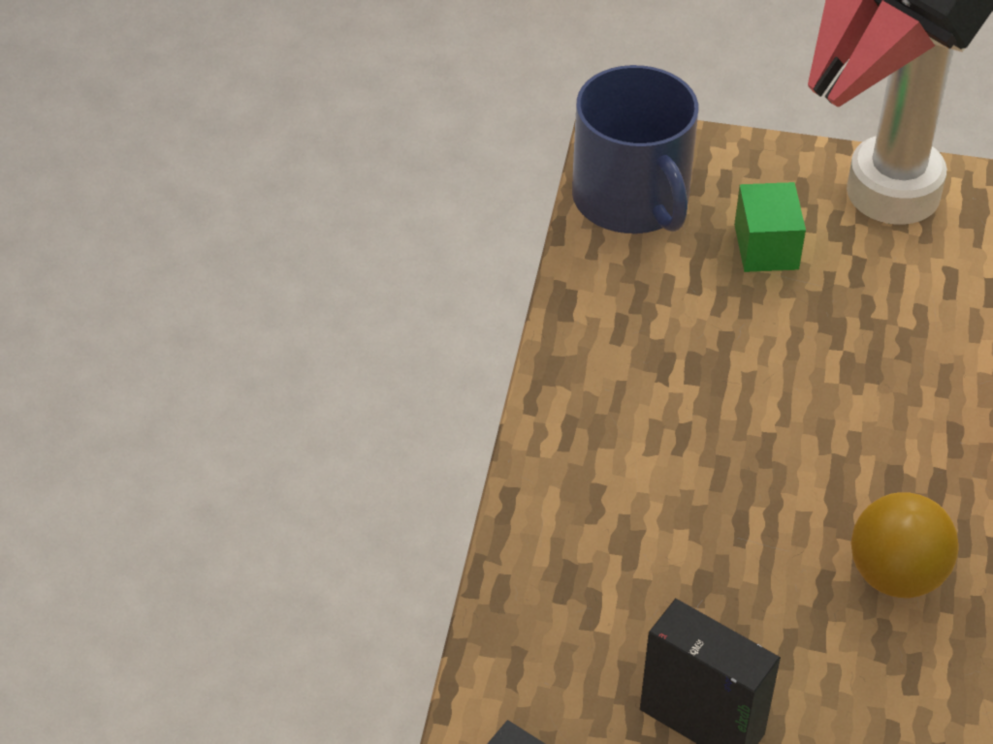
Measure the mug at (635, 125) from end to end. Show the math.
True size ~ 12.5 cm
Opposite edges: (630, 233), (639, 65)
Apparent size = sqrt((639 - 630)**2 + (233 - 65)**2) = 168 px
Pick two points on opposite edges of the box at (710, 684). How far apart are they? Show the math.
True size ~ 8.3 cm
Opposite edges: (647, 648), (767, 716)
Apparent size = sqrt((767 - 647)**2 + (716 - 648)**2) = 138 px
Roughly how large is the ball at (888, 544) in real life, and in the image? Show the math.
True size ~ 6.5 cm
Opposite edges: (851, 544), (957, 544)
Apparent size = 957 - 851 = 106 px
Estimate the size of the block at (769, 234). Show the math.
True size ~ 6.4 cm
Opposite edges: (768, 183), (771, 270)
Apparent size = sqrt((771 - 768)**2 + (270 - 183)**2) = 87 px
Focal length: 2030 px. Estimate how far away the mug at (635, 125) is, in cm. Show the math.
Depth = focal length * true size / apparent size = 2030 * 12.5 / 168 = 151.0 cm
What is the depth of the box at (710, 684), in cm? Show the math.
Depth = focal length * true size / apparent size = 2030 * 8.3 / 138 = 122.1 cm
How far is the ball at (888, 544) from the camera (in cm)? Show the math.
Depth = focal length * true size / apparent size = 2030 * 6.5 / 106 = 124.5 cm
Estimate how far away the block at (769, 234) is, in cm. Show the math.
Depth = focal length * true size / apparent size = 2030 * 6.4 / 87 = 149.3 cm
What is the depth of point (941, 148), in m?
2.685
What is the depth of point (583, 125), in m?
1.468
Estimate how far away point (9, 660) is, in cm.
214.5
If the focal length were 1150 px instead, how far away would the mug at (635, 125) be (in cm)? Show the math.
Depth = focal length * true size / apparent size = 1150 * 12.5 / 168 = 85.6 cm
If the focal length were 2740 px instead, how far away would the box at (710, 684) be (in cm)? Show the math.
Depth = focal length * true size / apparent size = 2740 * 8.3 / 138 = 164.8 cm
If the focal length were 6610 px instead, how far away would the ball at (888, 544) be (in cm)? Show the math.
Depth = focal length * true size / apparent size = 6610 * 6.5 / 106 = 405.3 cm
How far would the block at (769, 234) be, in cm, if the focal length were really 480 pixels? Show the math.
Depth = focal length * true size / apparent size = 480 * 6.4 / 87 = 35.3 cm
